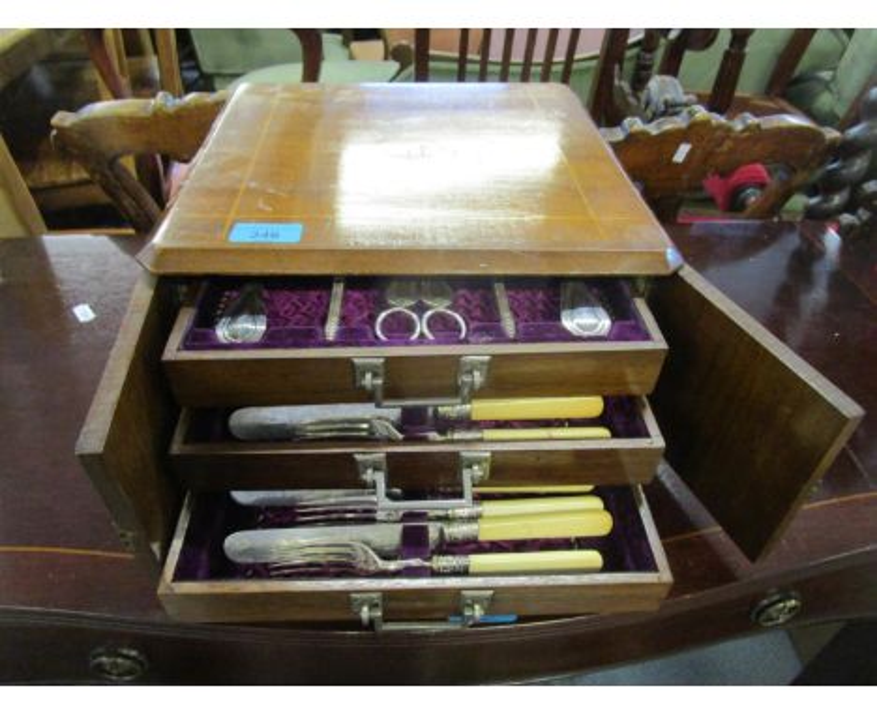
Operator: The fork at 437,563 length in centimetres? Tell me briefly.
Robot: It's 19.4 cm long.
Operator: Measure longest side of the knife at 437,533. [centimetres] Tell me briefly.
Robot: I'd put the knife at 437,533 at 23.2 cm.
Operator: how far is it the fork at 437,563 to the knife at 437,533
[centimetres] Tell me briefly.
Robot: Looks like 2.6 cm.
